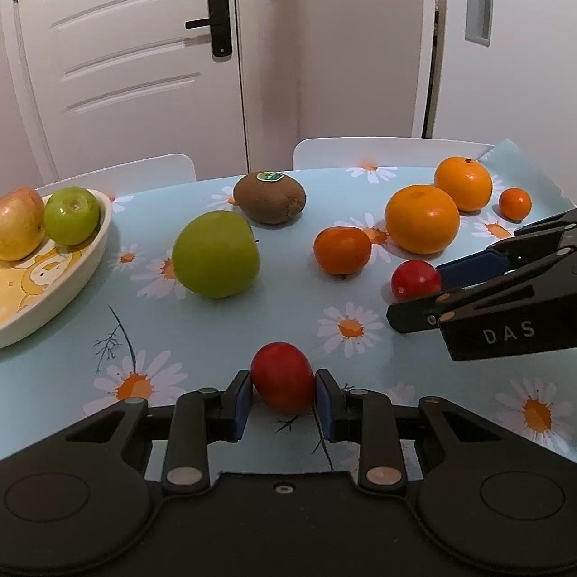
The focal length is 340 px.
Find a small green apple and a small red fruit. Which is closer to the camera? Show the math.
Small green apple: at (72, 215), depth ≈ 23.3 cm
Small red fruit: at (283, 378), depth ≈ 14.1 cm
Depths: 14.1 < 23.3
Closer to the camera: small red fruit
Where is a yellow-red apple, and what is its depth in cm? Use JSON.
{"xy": [12, 224], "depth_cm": 21.9}
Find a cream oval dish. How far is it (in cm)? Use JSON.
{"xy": [17, 333], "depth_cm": 17.3}
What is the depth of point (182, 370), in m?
0.180
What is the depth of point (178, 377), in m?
0.177
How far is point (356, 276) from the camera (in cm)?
23.0
